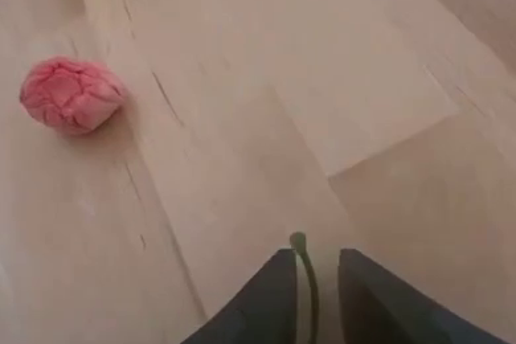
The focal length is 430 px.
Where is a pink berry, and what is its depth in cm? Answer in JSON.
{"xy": [72, 94], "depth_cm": 12.6}
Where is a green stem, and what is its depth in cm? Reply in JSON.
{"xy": [312, 295], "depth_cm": 11.2}
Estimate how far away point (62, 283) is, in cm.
12.2
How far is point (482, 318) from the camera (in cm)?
10.6
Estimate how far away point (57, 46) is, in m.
0.16
